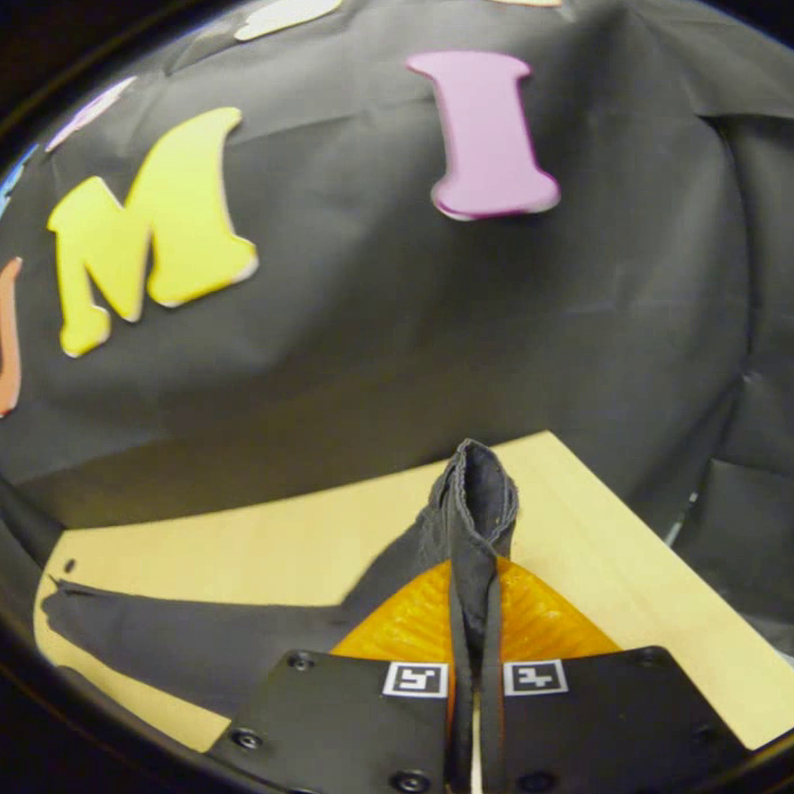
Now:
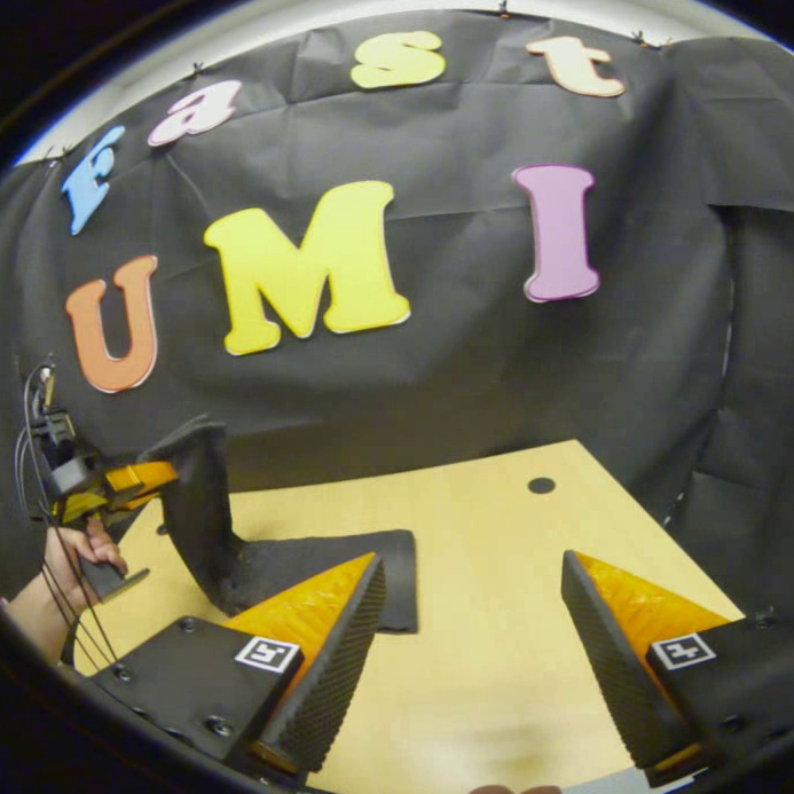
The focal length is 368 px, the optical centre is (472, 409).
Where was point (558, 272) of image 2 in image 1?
[488, 175]
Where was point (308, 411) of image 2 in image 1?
[156, 426]
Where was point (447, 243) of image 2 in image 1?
[311, 158]
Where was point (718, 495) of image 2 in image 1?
[745, 489]
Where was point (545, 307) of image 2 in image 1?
[475, 232]
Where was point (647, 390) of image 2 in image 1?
[647, 352]
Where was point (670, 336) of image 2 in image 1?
[670, 271]
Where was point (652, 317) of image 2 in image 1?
[641, 245]
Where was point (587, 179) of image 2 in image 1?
[519, 66]
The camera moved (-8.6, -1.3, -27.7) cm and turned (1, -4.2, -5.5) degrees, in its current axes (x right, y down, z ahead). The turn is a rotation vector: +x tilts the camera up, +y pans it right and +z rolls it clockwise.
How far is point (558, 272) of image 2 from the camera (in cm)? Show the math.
Same point in image 1: (488, 175)
Lens distortion: too large to triangulate
Estimated depth ≈ 63.5 cm
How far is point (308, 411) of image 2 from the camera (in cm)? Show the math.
Same point in image 1: (156, 426)
Lens distortion: too large to triangulate
Estimated depth ≈ 67.7 cm
